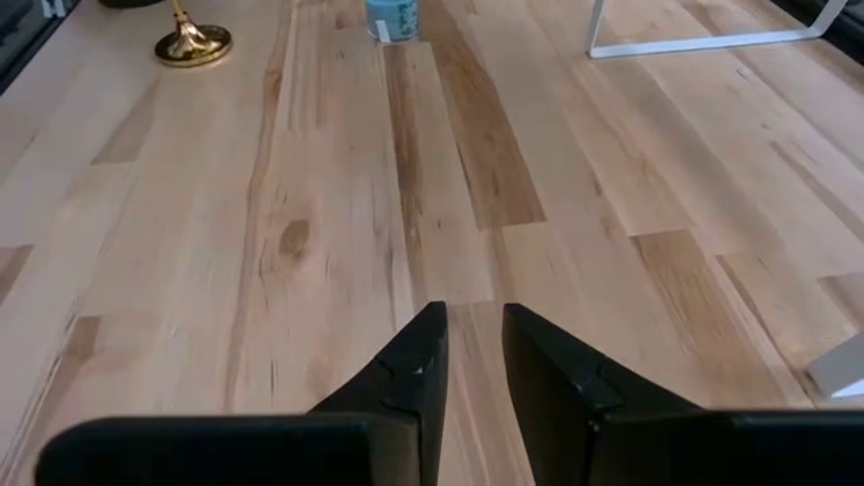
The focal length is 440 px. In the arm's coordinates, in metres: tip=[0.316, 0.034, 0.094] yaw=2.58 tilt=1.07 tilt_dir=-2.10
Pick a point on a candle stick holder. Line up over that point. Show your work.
Candle stick holder: at (196, 45)
Going straight down, the gripper lands at: (477, 450)
Gap right in the picture ≈ -0.239 m
Gap up in the picture ≈ 0.339 m
Picture right, in the arm's axes = (cos(yaw), sin(yaw)) = (cos(2.58), sin(2.58)) = (-0.846, 0.533)
Picture up, in the arm's axes = (-sin(yaw), cos(yaw)) = (-0.533, -0.846)
Move = gap right × picture right + gap up × picture up = -0.239 × (-0.846, 0.533) + 0.339 × (-0.533, -0.846) = (0.022, -0.414) m
New position = tip + move = (0.316, 0.034) + (0.022, -0.414) = (0.338, -0.380) m
Length of the move = √(0.022² + (-0.414)²) = 0.415 m
Already lined up (within 0.02 m)? 0.415 ≥ 0.02, so no
